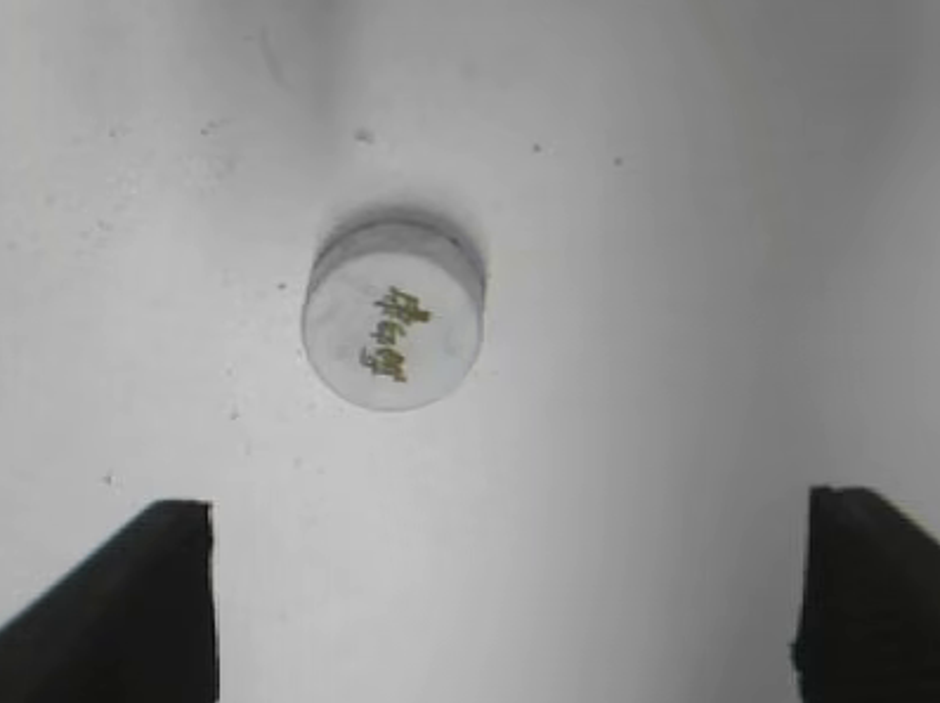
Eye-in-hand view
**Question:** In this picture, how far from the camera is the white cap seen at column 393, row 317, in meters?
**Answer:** 0.181 metres

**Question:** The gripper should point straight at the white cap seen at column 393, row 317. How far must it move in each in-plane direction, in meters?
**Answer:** 0.018 metres left, 0.001 metres up

